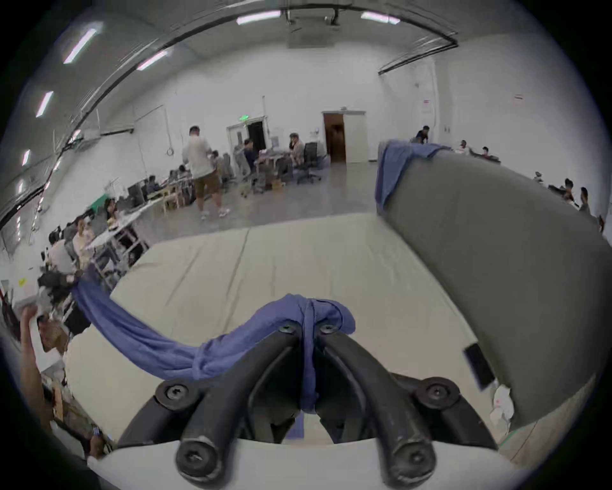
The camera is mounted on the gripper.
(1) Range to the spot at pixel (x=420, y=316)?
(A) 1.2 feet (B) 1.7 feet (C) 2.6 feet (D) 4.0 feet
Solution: B
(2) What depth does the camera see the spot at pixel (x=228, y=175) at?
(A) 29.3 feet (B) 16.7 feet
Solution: B
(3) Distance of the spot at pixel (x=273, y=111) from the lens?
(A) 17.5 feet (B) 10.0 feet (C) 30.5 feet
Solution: A
